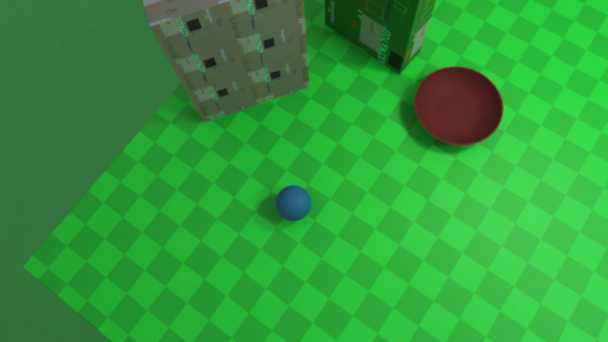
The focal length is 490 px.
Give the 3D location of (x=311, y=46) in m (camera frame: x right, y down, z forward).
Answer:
(0.013, -0.227, 0.896)

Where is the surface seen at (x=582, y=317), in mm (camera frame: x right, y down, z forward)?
(410, 216, 723)

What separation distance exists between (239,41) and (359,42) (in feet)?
0.898

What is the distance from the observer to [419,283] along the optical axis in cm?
75.0

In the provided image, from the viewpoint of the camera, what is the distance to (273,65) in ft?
2.509

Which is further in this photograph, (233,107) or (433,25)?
(433,25)

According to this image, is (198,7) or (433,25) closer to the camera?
(198,7)

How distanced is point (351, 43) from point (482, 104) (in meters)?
0.254

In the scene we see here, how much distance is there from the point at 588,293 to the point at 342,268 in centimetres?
36.8

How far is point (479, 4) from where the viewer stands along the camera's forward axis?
908 millimetres

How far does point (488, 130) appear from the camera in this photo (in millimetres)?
803

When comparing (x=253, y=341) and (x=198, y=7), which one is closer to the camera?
(x=198, y=7)

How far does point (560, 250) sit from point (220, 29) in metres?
0.601

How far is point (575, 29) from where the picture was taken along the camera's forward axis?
88.1 cm

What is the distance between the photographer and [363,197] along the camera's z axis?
2.620 ft

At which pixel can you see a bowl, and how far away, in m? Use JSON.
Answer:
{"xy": [459, 105], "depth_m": 0.839}

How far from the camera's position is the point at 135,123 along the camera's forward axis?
1.706 meters

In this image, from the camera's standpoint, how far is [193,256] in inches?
30.70

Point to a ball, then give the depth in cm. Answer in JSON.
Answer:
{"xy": [293, 203], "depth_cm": 74.3}
